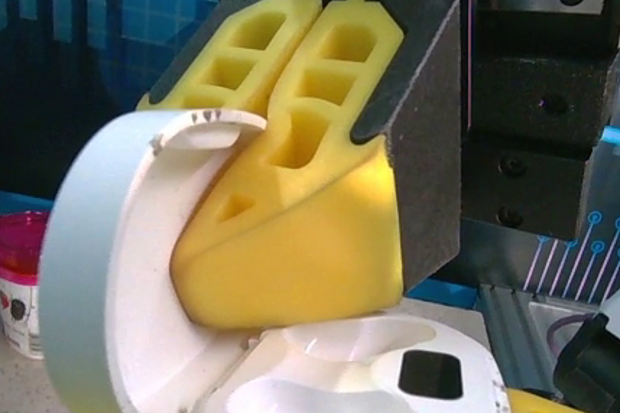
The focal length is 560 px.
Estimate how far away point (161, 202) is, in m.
0.07
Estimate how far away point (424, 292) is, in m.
0.76
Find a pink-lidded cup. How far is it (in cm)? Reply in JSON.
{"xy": [7, 247], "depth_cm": 45.4}
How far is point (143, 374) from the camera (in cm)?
6.7
